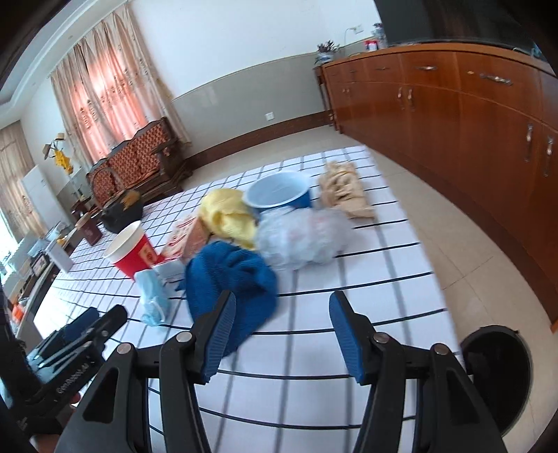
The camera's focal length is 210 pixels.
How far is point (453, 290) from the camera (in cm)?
51.8
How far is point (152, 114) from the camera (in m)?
1.89
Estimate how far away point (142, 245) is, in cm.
24.1
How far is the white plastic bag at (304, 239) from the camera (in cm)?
19.6
